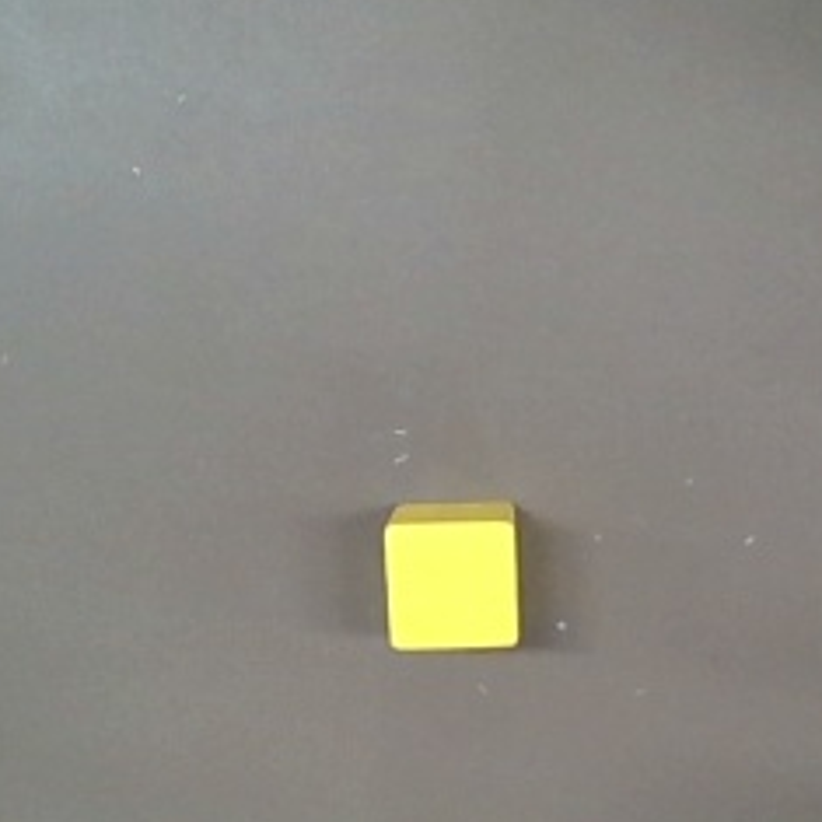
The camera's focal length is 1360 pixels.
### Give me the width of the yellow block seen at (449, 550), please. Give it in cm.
4.8

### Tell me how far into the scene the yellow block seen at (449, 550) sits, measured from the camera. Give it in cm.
51.4

